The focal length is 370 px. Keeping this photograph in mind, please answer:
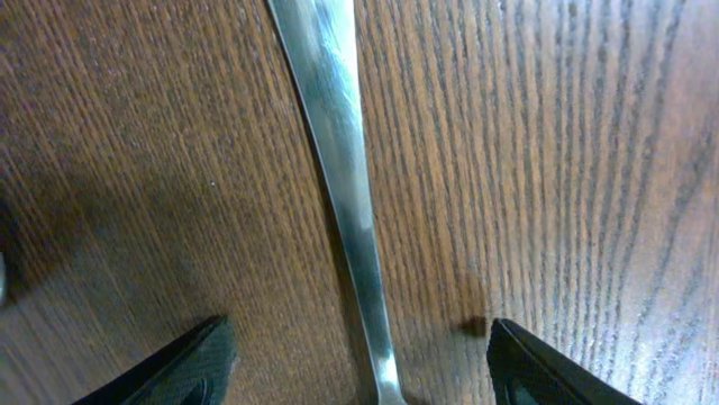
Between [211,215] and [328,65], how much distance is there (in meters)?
0.044

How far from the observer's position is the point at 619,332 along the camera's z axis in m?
0.102

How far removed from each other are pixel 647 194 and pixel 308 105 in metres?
0.085

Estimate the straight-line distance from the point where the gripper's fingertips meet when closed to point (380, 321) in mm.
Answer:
8

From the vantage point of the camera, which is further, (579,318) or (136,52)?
(579,318)

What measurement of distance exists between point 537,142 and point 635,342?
0.225ft

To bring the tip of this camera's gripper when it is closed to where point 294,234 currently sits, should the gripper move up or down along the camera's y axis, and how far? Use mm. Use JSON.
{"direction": "up", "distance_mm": 27}

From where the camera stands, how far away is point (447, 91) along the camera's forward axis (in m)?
0.080

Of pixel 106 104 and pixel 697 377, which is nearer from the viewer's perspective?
pixel 106 104

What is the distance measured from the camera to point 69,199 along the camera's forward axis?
0.084m

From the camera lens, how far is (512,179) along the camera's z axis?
8.7 cm

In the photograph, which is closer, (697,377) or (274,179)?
(274,179)

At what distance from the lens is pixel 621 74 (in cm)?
8.0

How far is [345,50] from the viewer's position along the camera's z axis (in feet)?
0.251

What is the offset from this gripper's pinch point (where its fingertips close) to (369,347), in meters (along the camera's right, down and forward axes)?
(0.004, 0.005, 0.005)

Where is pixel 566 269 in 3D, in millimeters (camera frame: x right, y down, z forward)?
(55, 18, 95)

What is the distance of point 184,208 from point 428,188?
0.058 m

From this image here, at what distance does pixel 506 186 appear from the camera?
8.7 centimetres

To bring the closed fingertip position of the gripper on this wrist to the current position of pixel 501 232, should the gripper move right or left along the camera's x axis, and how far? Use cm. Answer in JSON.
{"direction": "right", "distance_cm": 3.6}

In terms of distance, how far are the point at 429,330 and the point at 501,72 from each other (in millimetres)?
67

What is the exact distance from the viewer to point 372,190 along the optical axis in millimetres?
86

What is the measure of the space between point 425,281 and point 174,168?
6.7 cm

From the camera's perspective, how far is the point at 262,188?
0.085m

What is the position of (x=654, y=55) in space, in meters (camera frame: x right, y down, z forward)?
(0.066, -0.032, 0.079)

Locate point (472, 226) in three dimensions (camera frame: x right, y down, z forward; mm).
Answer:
(29, 6, 90)
